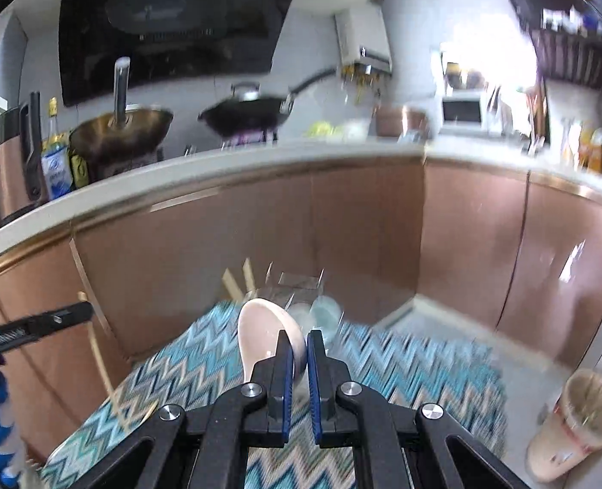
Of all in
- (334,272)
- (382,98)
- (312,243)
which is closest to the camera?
(312,243)

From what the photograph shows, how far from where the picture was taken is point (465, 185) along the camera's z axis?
0.851 meters

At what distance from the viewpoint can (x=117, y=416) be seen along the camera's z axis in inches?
10.90

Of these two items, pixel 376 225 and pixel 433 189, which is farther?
pixel 433 189

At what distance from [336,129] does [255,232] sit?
0.752 metres

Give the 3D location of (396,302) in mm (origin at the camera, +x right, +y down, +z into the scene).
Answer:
(424, 248, 1091)

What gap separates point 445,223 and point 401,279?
308mm

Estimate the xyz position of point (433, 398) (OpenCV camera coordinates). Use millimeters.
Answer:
(192, 215, 294)

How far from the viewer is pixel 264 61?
96.8 cm

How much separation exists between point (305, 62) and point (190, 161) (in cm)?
110.6

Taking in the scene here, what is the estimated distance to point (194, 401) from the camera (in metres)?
0.332

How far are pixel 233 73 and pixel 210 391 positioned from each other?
1.169m

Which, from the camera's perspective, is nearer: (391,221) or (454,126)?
(391,221)

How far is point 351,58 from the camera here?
120.6 cm

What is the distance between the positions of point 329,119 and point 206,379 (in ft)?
4.519

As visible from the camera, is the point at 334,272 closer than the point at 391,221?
Yes

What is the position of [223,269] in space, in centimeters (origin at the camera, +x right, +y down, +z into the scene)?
(-17.5, 5.4, 57.5)

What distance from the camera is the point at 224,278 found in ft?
1.913

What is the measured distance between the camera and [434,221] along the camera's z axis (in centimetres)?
101.5

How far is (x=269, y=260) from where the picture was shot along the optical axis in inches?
25.40

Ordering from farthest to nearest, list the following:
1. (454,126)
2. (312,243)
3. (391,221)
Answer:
1. (454,126)
2. (391,221)
3. (312,243)

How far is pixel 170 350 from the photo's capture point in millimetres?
441

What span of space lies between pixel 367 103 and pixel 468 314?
1.334 metres
